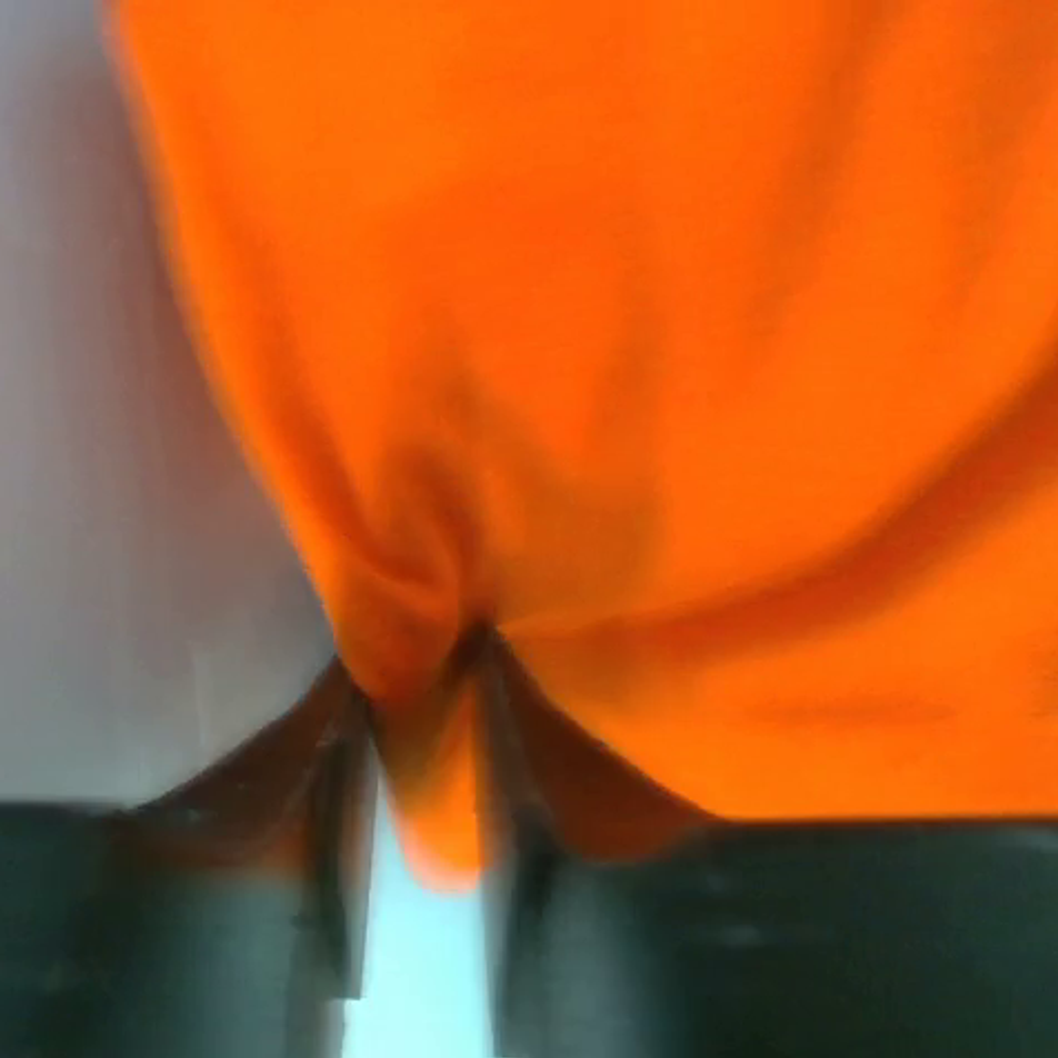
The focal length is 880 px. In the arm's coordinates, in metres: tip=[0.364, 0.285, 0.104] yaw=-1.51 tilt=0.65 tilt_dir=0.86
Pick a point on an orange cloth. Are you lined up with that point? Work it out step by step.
Orange cloth: at (681, 343)
Spot straight below the gripper: (425, 645)
Error right in the picture ≈ 0.031 m
Error up in the picture ≈ 0.050 m
Picture right, in the arm's axes = (cos(yaw), sin(yaw)) = (cos(-1.51), sin(-1.51)) = (0.061, -0.998)
Picture up, in the arm's axes = (-sin(yaw), cos(yaw)) = (0.998, 0.061)
Move = error right · picture right + error up · picture up = 0.031 · (0.061, -0.998) + 0.050 · (0.998, 0.061) = (0.052, -0.028) m
Target = tip + move = (0.364, 0.285) + (0.052, -0.028) = (0.416, 0.257) m
Length of the move = √(0.052² + (-0.028)²) = 0.059 m
Lined up (within 0.02 m)? 0.059 ≥ 0.02, so no
